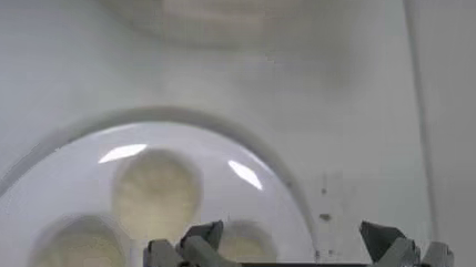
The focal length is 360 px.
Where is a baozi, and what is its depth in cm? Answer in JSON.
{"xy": [155, 192], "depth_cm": 35.4}
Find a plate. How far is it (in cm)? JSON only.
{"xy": [28, 198], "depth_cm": 31.8}
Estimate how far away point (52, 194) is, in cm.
32.5
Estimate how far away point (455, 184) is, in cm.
44.9
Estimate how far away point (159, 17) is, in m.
0.39
